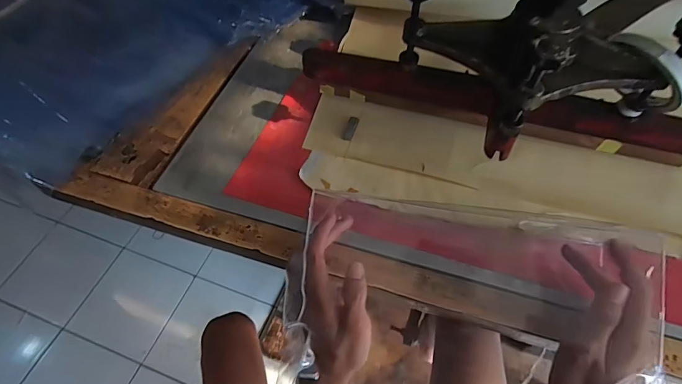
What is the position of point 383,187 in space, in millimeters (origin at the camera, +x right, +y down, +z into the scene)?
(49, -5, 441)

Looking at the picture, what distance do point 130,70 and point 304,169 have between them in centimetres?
29.2

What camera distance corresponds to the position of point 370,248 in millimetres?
404

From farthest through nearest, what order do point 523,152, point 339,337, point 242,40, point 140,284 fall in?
1. point 140,284
2. point 242,40
3. point 523,152
4. point 339,337

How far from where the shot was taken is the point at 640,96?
383mm

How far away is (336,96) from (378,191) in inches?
6.12

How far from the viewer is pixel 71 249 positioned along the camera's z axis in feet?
4.52

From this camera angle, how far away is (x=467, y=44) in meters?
0.39

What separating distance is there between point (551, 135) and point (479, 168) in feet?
0.34

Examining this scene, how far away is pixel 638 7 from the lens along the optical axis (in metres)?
0.43

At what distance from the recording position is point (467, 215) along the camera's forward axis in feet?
1.37

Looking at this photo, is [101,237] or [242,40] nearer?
[242,40]

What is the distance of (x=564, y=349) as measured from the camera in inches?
11.91

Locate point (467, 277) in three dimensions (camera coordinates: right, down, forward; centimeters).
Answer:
(12.5, 8.4, 37.8)

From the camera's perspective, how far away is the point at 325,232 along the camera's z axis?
34.9 cm

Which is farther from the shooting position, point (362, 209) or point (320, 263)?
point (362, 209)

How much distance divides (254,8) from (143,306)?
42.62 inches

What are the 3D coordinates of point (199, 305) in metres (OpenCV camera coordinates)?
(-0.461, 0.370, 1.259)

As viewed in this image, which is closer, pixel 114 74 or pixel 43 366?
pixel 114 74

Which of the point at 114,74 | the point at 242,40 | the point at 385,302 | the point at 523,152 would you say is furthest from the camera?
the point at 385,302

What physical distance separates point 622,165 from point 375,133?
0.959 ft

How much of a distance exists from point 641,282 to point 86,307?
1.47 m

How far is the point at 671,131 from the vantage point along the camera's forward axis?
0.41 metres
